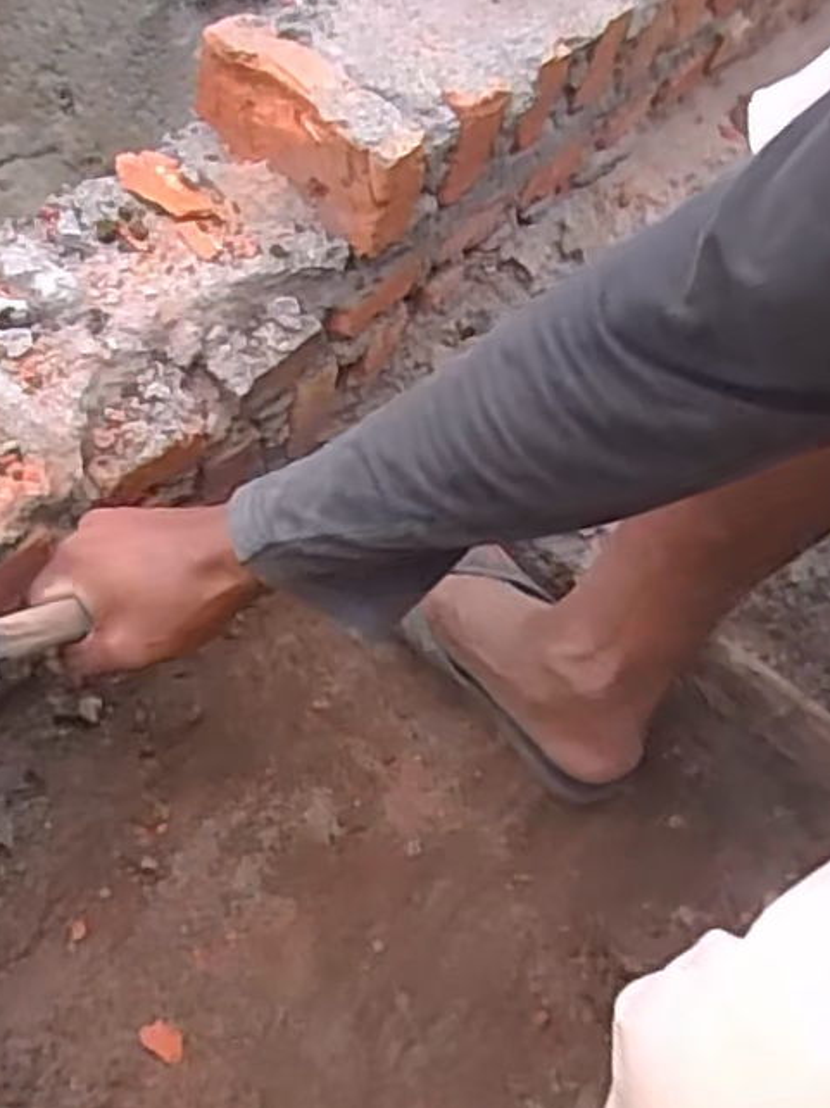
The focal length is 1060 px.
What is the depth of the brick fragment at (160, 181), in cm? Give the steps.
Edges: (116, 156), (220, 215)
True size ≈ 7.5 cm
Size in pixels = √((220 − 116)² + (215 − 156)²) = 120 px
Depth = focal length × true size / size in pixels = 1060 × 7.5 / 120 = 66.2 cm
